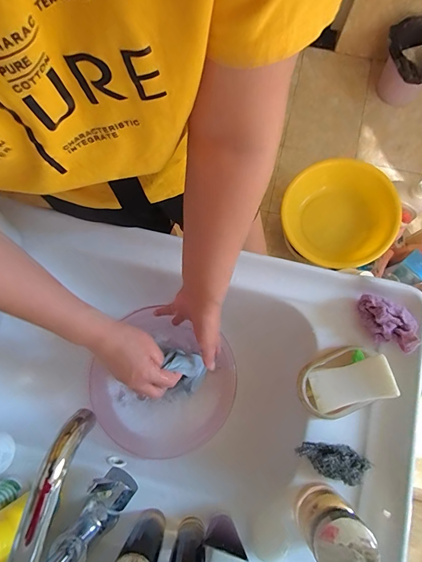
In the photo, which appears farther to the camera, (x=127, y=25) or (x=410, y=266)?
(x=410, y=266)

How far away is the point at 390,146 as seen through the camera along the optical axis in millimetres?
1412

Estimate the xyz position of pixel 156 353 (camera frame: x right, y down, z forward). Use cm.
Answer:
(-7.4, 9.8, 45.3)

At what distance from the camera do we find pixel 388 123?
1.44 m

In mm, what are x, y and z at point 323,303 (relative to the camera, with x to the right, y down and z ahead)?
(182, 36, 542)

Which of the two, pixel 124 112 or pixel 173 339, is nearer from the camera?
pixel 124 112

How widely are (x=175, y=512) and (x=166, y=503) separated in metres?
0.02

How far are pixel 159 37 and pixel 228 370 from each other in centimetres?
49.5

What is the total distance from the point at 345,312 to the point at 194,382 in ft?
0.90

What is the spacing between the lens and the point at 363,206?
117.4 cm

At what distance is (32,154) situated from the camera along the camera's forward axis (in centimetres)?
23.9

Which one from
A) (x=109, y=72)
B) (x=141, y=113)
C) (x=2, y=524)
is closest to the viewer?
(x=109, y=72)

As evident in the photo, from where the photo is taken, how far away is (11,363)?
58.7 cm

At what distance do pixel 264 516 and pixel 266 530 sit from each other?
0.02 m

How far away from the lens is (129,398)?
23.26 inches

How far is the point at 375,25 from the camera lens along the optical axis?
128.6cm

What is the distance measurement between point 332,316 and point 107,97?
17.69 inches

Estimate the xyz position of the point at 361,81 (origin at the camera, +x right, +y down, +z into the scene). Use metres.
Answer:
(0.658, -0.872, 1.460)

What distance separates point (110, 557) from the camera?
41.5 centimetres

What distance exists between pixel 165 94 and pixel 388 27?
4.986 feet

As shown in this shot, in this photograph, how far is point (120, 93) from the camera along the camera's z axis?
0.712 ft

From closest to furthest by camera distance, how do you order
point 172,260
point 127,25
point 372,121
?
1. point 127,25
2. point 172,260
3. point 372,121

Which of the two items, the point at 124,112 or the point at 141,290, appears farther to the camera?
the point at 141,290
